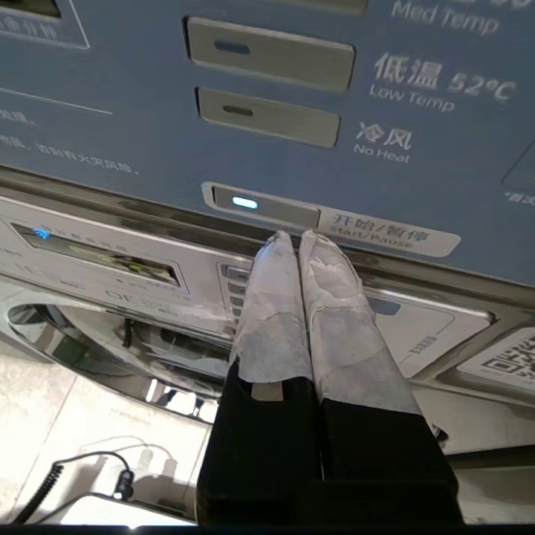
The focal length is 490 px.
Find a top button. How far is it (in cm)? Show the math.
Location: (282, 56)
Endpoints: (189, 39), (351, 70)
Apparent size = sqrt((351 - 189)^2 + (70 - 39)^2) = 165 px
True size ≈ 2.8 cm
Depth = focal length * true size / apparent size = 490 * 2.8 / 165 = 8.3 cm
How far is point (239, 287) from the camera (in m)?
0.180
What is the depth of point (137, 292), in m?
0.223
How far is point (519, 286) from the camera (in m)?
0.128
